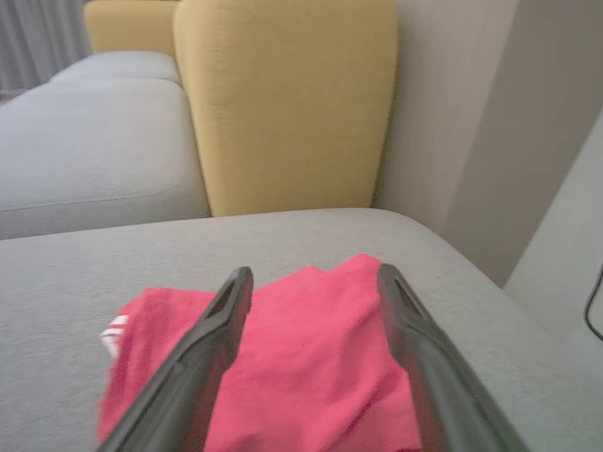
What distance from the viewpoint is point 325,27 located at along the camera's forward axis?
0.428 metres

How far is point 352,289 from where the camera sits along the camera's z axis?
0.222 m

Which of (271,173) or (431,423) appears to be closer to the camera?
(431,423)

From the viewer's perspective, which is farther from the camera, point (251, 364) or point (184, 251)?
point (184, 251)

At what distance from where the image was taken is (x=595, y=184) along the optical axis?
47.7 cm

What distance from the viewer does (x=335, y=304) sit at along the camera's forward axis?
0.210m

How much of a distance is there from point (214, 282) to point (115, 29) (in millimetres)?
2794

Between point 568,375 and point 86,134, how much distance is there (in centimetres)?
85.8

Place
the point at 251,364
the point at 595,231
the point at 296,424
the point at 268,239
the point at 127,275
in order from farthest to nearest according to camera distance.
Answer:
the point at 595,231 → the point at 268,239 → the point at 127,275 → the point at 251,364 → the point at 296,424

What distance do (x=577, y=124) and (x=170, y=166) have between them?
0.695 metres

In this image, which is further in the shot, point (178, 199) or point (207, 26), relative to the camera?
point (178, 199)

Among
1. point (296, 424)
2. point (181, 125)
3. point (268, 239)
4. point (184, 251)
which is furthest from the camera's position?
point (181, 125)

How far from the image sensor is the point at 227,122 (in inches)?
18.29

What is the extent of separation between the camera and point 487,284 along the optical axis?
1.062ft

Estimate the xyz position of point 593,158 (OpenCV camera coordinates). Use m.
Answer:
(0.472, -0.110, 0.480)

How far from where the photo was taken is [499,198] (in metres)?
0.492

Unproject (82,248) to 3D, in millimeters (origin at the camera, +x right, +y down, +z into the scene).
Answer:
(-226, 24, 321)

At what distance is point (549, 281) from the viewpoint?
0.547m

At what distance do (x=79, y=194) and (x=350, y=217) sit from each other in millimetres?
430

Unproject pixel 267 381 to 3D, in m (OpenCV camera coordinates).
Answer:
(-0.018, 0.084, 0.162)

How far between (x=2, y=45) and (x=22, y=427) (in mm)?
3946

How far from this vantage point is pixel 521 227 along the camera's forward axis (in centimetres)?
55.2

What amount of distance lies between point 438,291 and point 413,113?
12.93 inches
